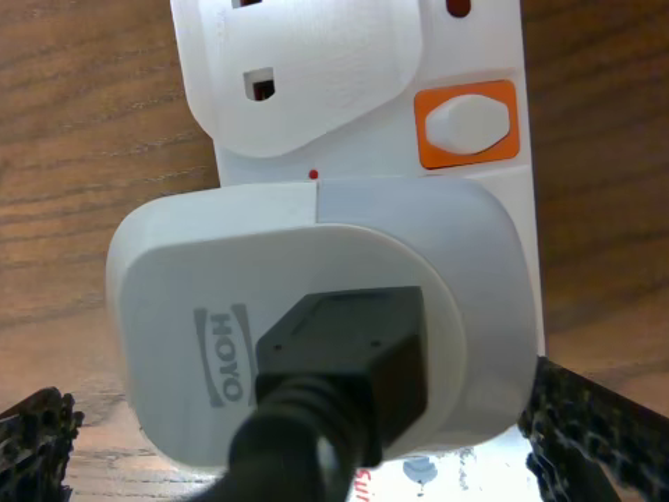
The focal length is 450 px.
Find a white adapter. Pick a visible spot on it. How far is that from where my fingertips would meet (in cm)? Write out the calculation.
Where the fingertips would meet: pixel (276, 414), depth ≈ 9.5 cm
White adapter: pixel (357, 95), depth ≈ 8.6 cm
Ahead = object depth - fingertip depth = 8.6 - 9.5 = -0.9 cm
Right of the fingertips ≈ 1.5 cm
Down from the fingertips ≈ -6.4 cm
Distance = √(ahead² + right² + down²) = √((-0.9)² + 1.5² + (-6.4)²) = 6.6 cm
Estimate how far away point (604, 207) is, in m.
0.11
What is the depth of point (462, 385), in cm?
6.2
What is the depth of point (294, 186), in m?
0.07
